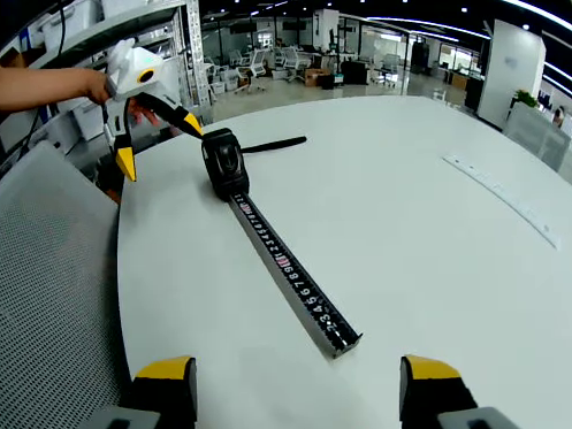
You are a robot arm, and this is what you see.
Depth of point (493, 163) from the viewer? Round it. 43 centimeters
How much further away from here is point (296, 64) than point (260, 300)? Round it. 413 centimeters
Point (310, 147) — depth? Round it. 45 centimeters
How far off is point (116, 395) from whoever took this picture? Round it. 15 centimeters
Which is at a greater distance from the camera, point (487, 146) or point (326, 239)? point (487, 146)
